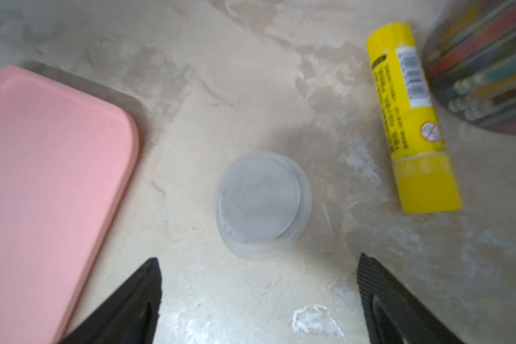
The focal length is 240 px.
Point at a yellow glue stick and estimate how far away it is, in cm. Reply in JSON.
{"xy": [422, 167], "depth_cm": 11.8}
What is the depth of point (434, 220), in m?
0.131
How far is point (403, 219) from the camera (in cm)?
13.5
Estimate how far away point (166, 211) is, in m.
0.176
